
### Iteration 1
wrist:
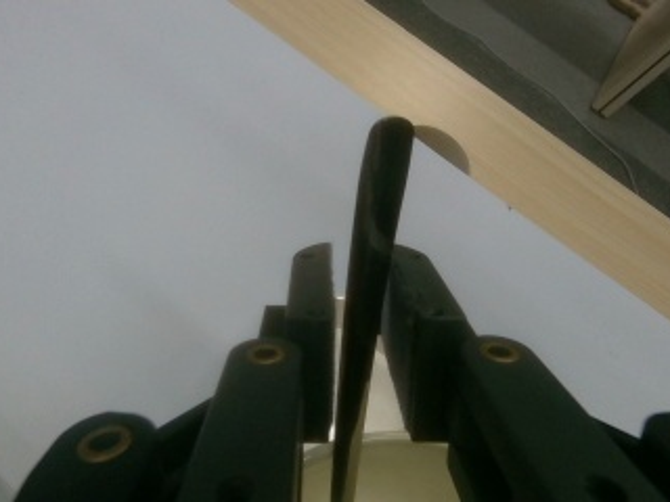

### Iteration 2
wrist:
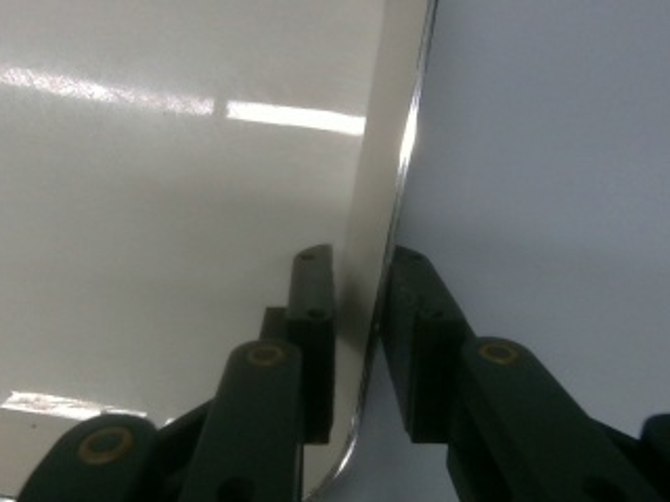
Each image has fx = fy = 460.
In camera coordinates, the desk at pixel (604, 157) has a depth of 117 mm.
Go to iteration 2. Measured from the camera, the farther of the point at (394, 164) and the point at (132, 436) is the point at (394, 164).
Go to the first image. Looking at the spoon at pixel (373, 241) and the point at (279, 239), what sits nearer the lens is the spoon at pixel (373, 241).
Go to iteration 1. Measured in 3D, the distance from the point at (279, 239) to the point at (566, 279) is 149 mm.
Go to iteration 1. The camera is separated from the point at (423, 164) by 242 mm.
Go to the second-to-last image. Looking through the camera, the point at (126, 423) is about 59 mm away.
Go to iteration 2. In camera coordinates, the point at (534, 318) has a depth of 121 mm.
